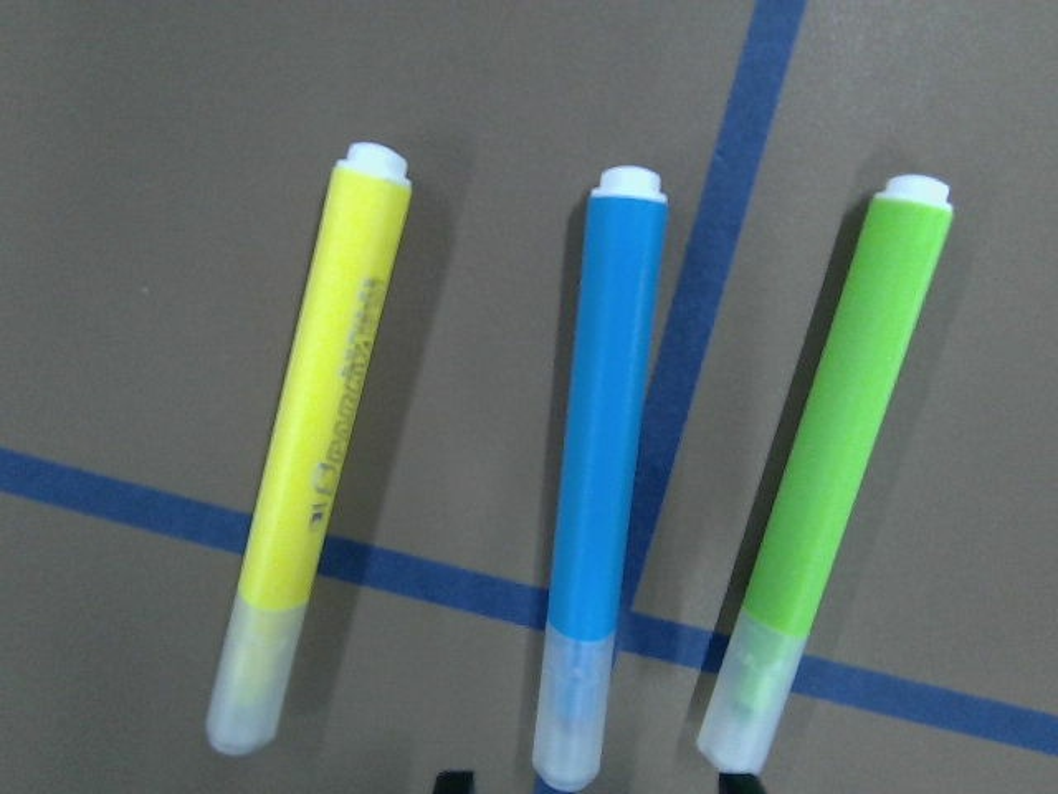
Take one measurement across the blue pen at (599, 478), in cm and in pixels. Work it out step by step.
True size ≈ 1.5 cm
Opposite edges: (562, 474), (633, 482)
Apparent size = √((633 - 562)² + (482 - 474)²) = 71 px
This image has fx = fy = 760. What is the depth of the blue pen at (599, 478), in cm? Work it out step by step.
Distance = focal length × true size / apparent size = 760 × 1.5 / 71 = 16.1 cm
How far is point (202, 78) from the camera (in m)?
0.16
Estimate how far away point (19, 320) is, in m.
0.16
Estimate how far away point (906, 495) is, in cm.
17.2
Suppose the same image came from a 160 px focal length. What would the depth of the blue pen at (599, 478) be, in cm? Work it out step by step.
Distance = focal length × true size / apparent size = 160 × 1.5 / 71 = 3.4 cm
